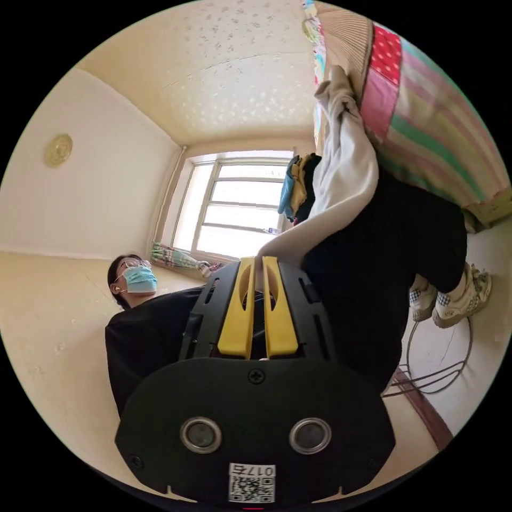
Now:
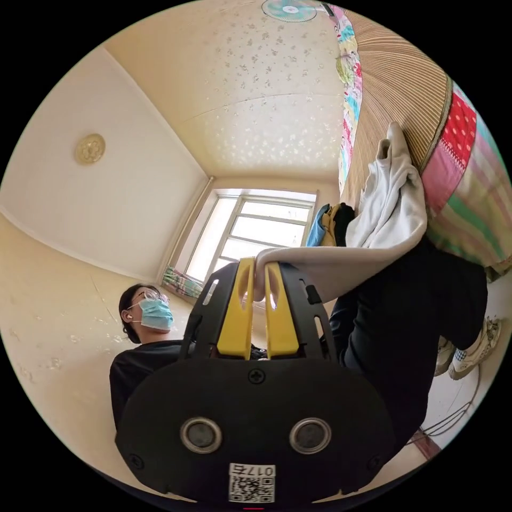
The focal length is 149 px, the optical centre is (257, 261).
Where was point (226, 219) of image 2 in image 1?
[204, 186]
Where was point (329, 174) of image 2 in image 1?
[305, 129]
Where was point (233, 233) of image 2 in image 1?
[213, 199]
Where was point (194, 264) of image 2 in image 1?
[179, 236]
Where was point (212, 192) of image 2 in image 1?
[187, 161]
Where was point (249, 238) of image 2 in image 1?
[230, 201]
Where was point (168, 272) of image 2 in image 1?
[155, 248]
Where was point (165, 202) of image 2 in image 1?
[140, 180]
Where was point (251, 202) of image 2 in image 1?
[228, 165]
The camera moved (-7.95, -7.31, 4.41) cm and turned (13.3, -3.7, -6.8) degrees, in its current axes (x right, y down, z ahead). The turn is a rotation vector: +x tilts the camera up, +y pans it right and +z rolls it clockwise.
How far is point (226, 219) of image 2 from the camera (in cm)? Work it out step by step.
Match in image 1: (204, 186)
Lens distortion: too large to triangulate
Depth by eye ≈ 278.9 cm
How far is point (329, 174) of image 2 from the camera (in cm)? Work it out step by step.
Match in image 1: (305, 129)
Lens distortion: too large to triangulate
Depth by eye ≈ 189.6 cm
